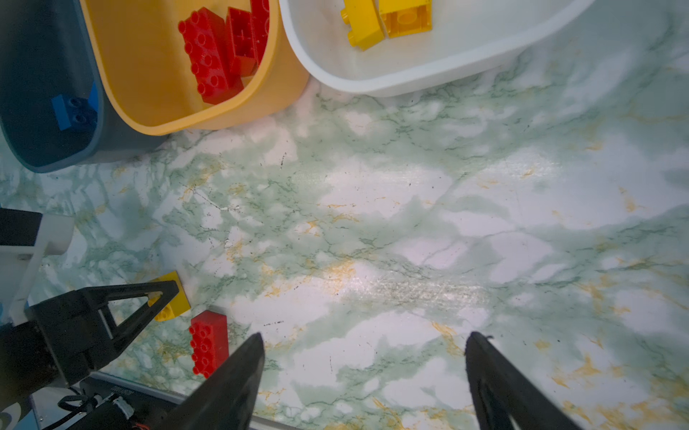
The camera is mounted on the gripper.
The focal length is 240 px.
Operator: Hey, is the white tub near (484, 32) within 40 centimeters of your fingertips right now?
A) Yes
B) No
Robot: A) Yes
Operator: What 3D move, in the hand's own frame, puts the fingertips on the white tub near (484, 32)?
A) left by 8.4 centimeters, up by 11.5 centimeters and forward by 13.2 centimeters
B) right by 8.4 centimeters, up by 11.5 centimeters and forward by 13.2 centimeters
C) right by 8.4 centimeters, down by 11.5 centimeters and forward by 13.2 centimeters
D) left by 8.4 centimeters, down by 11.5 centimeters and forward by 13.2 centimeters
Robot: B) right by 8.4 centimeters, up by 11.5 centimeters and forward by 13.2 centimeters
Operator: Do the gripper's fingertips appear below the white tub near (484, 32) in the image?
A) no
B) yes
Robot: B) yes
